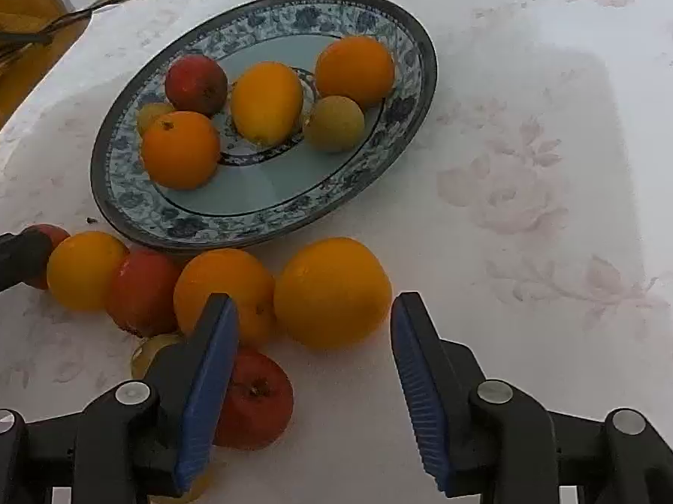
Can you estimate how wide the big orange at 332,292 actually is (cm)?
3.6 cm

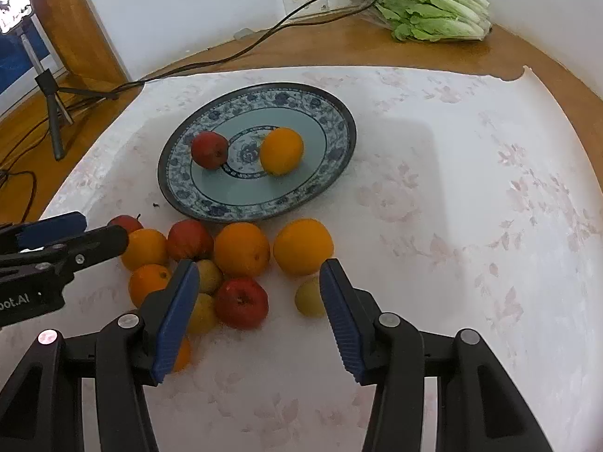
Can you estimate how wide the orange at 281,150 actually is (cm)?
3.4 cm

